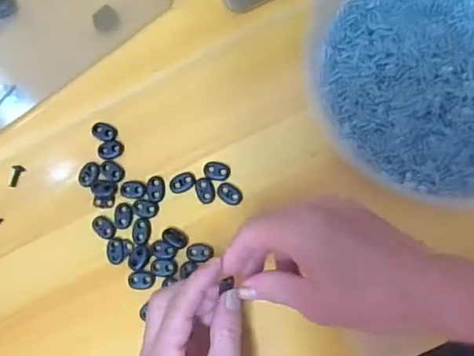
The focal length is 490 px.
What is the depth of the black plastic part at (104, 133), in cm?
42.0
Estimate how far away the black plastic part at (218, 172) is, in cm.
40.7
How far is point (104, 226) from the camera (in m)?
0.409
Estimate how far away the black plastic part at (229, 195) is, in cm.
40.4
